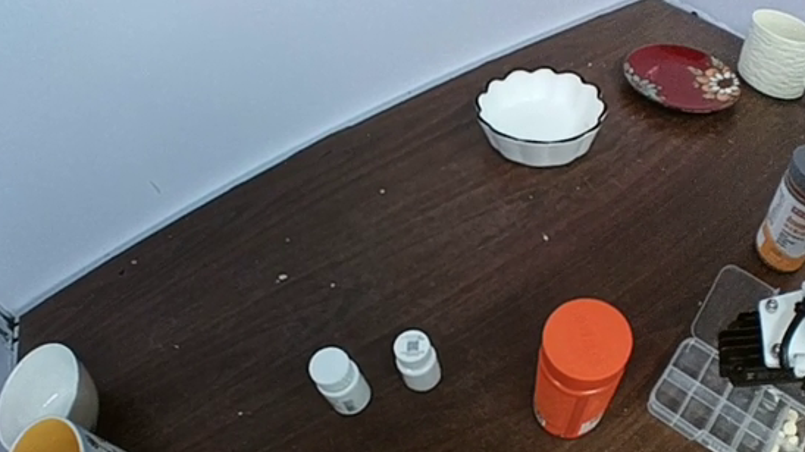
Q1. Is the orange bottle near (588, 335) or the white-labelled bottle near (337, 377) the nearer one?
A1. orange bottle

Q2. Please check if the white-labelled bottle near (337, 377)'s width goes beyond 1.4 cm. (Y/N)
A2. Y

